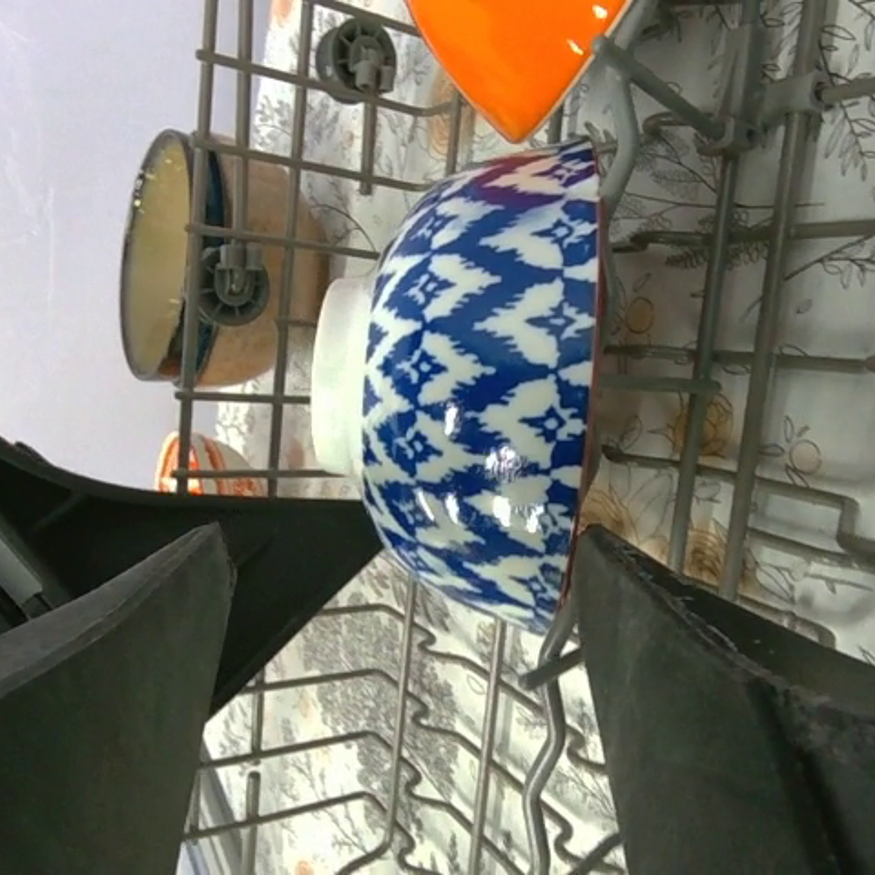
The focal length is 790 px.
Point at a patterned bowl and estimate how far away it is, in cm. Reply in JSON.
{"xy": [456, 338], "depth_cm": 14.4}
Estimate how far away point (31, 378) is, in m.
0.555
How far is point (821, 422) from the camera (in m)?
0.174
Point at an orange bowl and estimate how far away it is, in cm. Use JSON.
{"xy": [511, 46], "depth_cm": 16.1}
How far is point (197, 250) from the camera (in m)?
0.273
